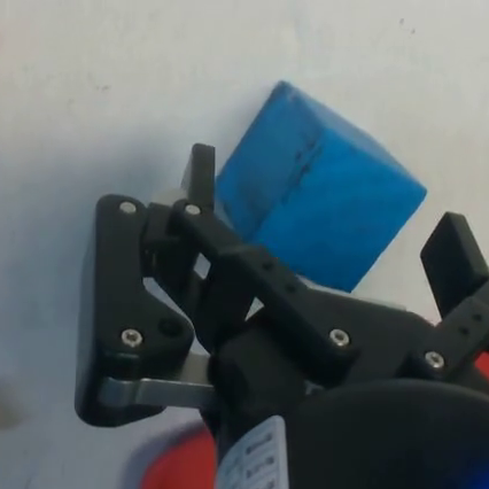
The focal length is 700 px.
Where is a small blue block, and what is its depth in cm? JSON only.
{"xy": [308, 188], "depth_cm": 22.9}
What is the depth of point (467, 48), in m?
0.273
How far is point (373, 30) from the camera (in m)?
0.260
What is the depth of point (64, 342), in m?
0.304
